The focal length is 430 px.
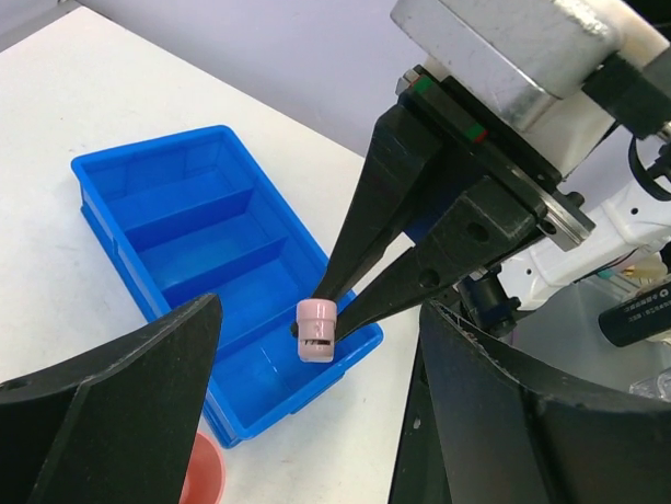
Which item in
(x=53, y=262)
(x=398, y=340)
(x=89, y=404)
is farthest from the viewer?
(x=398, y=340)

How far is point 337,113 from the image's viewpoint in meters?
0.774

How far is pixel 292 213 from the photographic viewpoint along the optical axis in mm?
535

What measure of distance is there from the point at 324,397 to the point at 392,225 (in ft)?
1.278

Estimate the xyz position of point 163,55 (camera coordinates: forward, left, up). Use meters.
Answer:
(0.717, 0.288, 0.329)

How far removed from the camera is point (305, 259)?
53.8 cm

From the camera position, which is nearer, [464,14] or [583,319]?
[464,14]

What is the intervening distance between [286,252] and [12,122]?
387 millimetres

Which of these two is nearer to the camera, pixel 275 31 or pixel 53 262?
pixel 53 262

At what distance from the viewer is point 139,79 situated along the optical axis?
0.667 meters

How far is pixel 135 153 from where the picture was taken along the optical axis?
0.498 meters

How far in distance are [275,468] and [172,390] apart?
399 mm

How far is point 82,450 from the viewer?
6.9 cm

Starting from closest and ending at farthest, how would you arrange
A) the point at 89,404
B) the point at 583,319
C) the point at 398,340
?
the point at 89,404 < the point at 398,340 < the point at 583,319

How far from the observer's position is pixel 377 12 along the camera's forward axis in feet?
2.084

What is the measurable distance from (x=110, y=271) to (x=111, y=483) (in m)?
0.472

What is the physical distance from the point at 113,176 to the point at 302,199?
0.268 meters

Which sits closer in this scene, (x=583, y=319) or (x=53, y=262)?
(x=53, y=262)

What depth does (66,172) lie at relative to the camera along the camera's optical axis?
0.537 m

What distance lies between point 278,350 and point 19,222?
1.082 ft

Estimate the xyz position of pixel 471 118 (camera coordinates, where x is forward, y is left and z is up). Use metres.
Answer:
(0.140, -0.044, 0.043)

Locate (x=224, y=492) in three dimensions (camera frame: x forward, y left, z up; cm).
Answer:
(42.2, 11.0, -24.0)

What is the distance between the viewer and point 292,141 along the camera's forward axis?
72.9 centimetres
